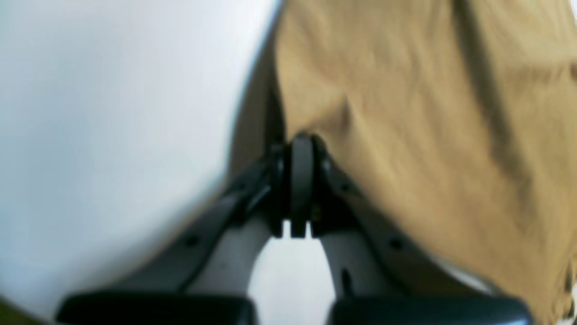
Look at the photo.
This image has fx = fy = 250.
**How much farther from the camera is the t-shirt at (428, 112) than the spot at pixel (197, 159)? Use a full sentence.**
The offset in depth of the t-shirt at (428, 112) relative to the spot at pixel (197, 159) is 56 millimeters.

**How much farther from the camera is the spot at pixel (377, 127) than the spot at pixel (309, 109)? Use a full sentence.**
The offset in depth of the spot at pixel (377, 127) relative to the spot at pixel (309, 109) is 27 millimeters.

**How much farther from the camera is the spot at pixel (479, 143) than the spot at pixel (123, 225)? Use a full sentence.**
The offset in depth of the spot at pixel (479, 143) relative to the spot at pixel (123, 225) is 90 millimeters.

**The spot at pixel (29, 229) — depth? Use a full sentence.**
The distance between the lens and the spot at pixel (29, 229) is 89 millimeters.

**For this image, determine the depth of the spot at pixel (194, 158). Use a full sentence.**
From the lens, the spot at pixel (194, 158) is about 111 millimeters away.

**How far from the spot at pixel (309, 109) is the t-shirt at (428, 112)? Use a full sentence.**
From the t-shirt at (428, 112) to the spot at pixel (309, 109) it is 92 millimeters.

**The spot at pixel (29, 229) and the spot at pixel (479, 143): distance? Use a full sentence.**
The 3D distance between the spot at pixel (29, 229) and the spot at pixel (479, 143) comes to 270 millimeters.

